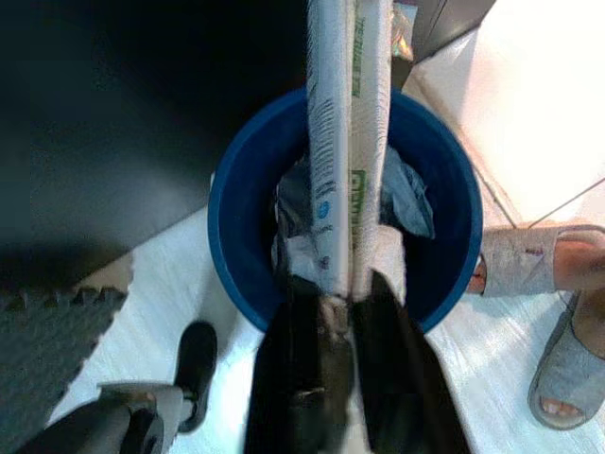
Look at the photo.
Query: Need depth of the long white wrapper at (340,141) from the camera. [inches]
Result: Close to 3.3 in.
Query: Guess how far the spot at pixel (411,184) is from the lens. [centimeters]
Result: Around 50.1 cm.
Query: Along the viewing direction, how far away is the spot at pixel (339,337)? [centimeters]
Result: Depth: 7.9 cm.
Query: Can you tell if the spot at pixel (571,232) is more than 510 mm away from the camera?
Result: yep
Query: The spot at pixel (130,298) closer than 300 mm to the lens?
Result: nope
